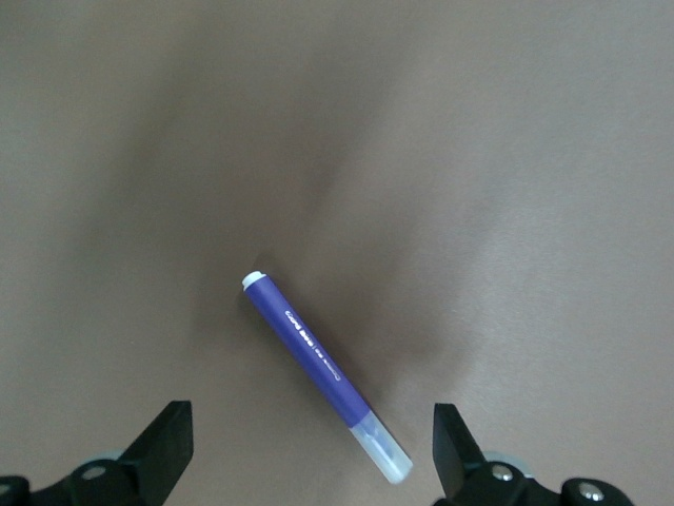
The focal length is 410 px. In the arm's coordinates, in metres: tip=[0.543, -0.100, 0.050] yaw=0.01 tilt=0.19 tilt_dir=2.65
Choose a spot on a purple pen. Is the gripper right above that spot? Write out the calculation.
Purple pen: pixel (324, 373)
Spot straight below the gripper: (336, 377)
Error right in the image ≈ -0.006 m
Error up in the image ≈ 0.002 m
Image right, in the arm's axes = (cos(yaw), sin(yaw)) = (cos(0.01), sin(0.01)) = (1.000, 0.010)
Image up, in the arm's axes = (-sin(yaw), cos(yaw)) = (-0.010, 1.000)
Move = error right × image right + error up × image up = -0.006 × (1.000, 0.010) + 0.002 × (-0.010, 1.000) = (-0.006, 0.002) m
Goal = tip + move = (0.543, -0.100) + (-0.006, 0.002) = (0.537, -0.098) m
Distance to move = √((-0.006)² + 0.002²) = 0.006 m
Lined up (within 0.02 m)? 0.006 < 0.02, so yes
